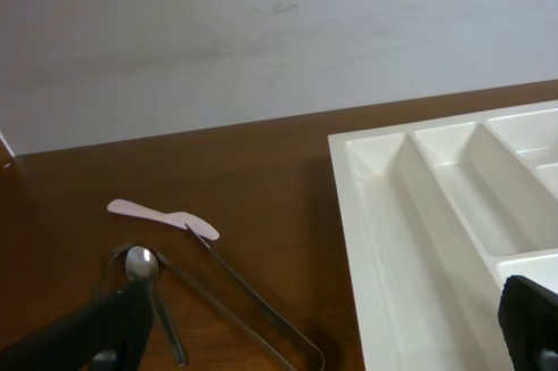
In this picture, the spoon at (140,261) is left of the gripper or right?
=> left
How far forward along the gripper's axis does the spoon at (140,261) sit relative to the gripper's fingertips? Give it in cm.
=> 19.8 centimeters
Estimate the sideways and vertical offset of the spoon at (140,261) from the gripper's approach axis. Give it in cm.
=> left 17.5 centimeters / down 15.8 centimeters
